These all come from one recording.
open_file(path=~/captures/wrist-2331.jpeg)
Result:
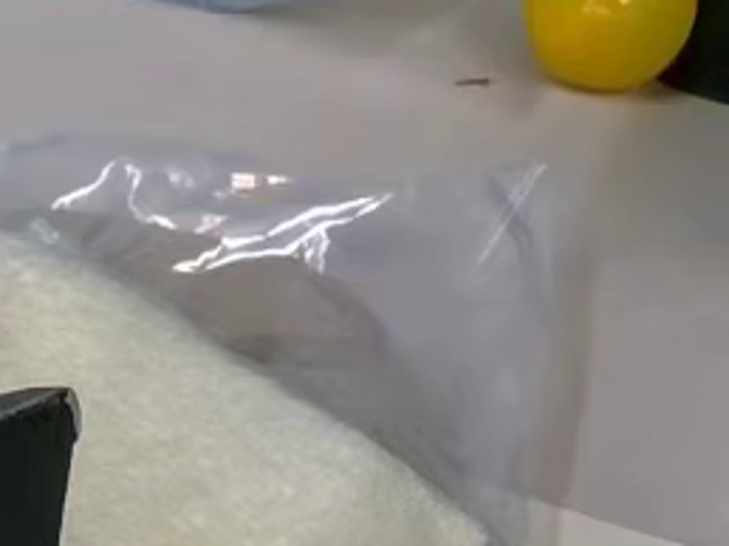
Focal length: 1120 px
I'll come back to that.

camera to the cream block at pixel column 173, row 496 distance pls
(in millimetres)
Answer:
173
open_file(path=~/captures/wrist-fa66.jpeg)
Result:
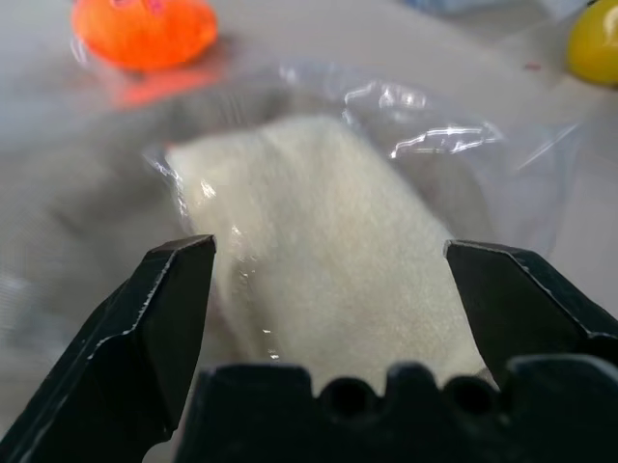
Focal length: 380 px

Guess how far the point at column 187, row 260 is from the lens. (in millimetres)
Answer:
79
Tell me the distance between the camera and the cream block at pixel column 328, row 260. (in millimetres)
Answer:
131
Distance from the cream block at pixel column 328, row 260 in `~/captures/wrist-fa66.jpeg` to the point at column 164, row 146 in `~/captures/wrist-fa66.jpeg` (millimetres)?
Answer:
92
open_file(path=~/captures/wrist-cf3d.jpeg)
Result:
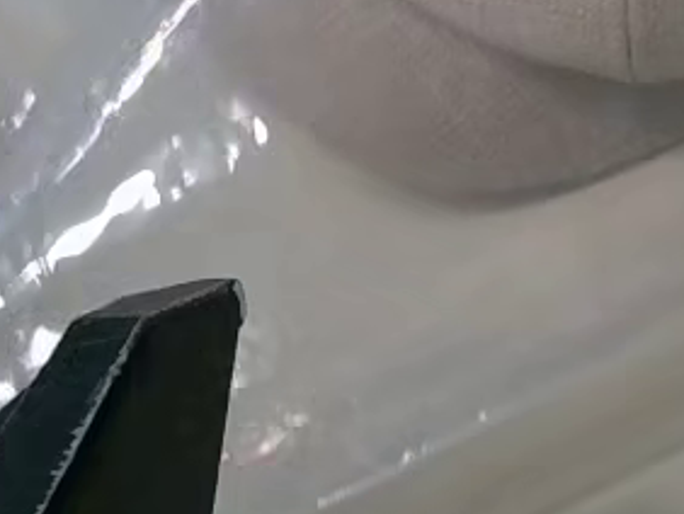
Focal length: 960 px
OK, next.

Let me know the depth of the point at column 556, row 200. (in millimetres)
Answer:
173
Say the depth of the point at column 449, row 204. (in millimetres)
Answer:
179
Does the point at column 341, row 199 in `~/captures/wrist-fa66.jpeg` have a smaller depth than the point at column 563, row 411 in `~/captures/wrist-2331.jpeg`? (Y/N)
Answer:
Y.
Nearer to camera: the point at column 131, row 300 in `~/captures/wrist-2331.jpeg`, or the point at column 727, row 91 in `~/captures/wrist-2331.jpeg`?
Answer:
point at column 131, row 300 in `~/captures/wrist-2331.jpeg`
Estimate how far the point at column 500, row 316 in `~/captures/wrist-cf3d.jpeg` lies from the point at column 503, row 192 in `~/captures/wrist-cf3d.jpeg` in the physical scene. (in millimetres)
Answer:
23
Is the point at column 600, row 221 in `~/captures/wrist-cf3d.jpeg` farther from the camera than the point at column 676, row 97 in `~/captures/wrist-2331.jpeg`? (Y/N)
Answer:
N.
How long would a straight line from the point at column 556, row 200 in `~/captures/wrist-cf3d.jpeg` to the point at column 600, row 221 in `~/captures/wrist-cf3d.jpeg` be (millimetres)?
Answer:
9
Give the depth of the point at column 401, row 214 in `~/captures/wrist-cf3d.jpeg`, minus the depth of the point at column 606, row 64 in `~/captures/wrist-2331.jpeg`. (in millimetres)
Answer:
-237
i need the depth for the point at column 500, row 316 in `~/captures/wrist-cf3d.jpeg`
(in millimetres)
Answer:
172
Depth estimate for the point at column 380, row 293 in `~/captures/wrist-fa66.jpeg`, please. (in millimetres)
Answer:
128
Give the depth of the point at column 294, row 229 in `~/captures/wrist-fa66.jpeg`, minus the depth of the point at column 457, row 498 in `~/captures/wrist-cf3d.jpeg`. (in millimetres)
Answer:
-29
